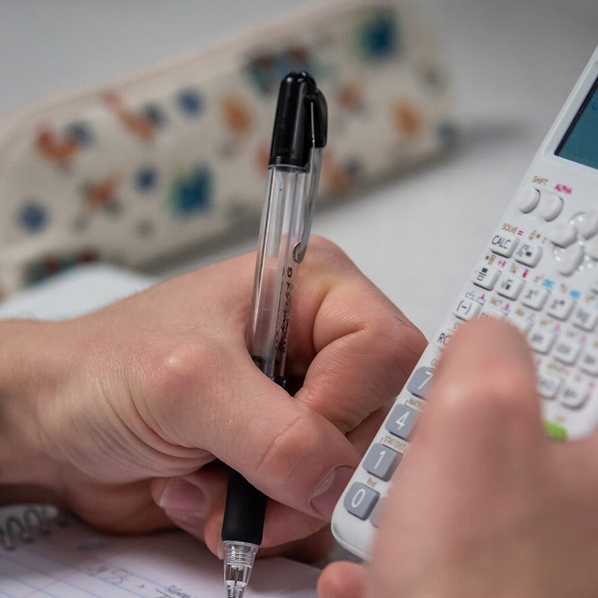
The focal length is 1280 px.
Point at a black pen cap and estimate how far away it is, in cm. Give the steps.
Pixel: (298, 121)
Opposite edges: (292, 164), (305, 73)
Apparent size = √((305 − 292)² + (164 − 73)²) = 92 px
Real size ≈ 2.5 cm
Depth = focal length × real size / apparent size = 1280 × 2.5 / 92 = 34.8 cm
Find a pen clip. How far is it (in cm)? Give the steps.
Pixel: (316, 158)
Opposite edges: (300, 261), (319, 89)
Apparent size = √((319 − 300)² + (261 − 89)²) = 173 px
Real size ≈ 4.6 cm
Depth = focal length × real size / apparent size = 1280 × 4.6 / 173 = 34.0 cm
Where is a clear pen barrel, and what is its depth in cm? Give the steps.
Pixel: (277, 265)
Opposite edges: (265, 373), (287, 166)
Apparent size = √((287 − 265)² + (373 − 166)²) = 208 px
Real size ≈ 5.5 cm
Depth = focal length × real size / apparent size = 1280 × 5.5 / 208 = 33.8 cm
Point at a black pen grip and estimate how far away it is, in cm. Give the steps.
Pixel: (243, 510)
Opposite edges: (240, 473), (245, 542)
Apparent size = √((245 − 240)² + (542 − 473)²) = 69 px
Real size ≈ 1.7 cm
Depth = focal length × real size / apparent size = 1280 × 1.7 / 69 = 31.5 cm
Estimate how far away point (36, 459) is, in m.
0.361
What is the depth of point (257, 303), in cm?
33.7
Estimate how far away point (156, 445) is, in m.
0.333
